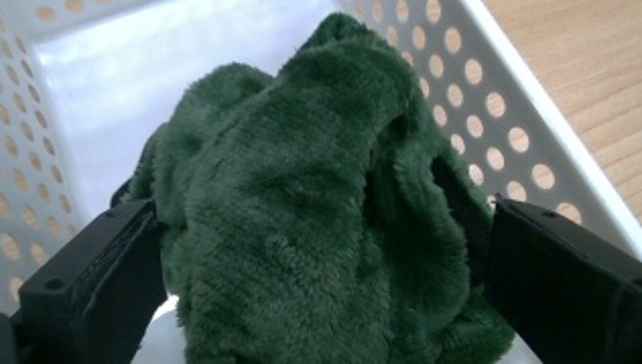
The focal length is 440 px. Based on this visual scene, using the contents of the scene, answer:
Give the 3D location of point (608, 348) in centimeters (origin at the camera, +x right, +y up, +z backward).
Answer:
(4.3, -2.5, -7.0)

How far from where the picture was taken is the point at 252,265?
0.331 feet

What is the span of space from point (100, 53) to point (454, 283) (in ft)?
0.646

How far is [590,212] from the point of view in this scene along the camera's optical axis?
5.33 inches

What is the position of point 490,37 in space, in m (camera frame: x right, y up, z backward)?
(0.053, 0.046, -0.147)

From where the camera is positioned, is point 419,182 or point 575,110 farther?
point 575,110

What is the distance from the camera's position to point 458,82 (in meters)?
0.168

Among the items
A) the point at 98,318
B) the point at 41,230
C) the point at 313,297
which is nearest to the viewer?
the point at 98,318

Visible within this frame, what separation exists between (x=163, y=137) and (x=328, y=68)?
0.061 metres

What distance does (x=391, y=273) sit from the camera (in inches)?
4.35

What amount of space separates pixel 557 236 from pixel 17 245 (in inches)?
5.55

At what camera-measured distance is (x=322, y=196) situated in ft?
0.345

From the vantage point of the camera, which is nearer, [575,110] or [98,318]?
[98,318]

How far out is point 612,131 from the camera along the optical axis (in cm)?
22.9

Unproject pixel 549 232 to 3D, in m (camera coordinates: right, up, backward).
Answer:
(0.041, -0.009, -0.083)

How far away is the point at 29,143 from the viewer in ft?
0.529

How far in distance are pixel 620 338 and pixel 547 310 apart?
14mm

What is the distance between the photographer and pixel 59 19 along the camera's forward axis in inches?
8.11

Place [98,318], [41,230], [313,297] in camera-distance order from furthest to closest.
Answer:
[41,230] → [313,297] → [98,318]

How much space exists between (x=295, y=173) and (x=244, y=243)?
0.021 m

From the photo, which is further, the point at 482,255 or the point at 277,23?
the point at 277,23

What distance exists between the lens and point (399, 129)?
0.120 metres

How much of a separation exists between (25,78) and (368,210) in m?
0.166
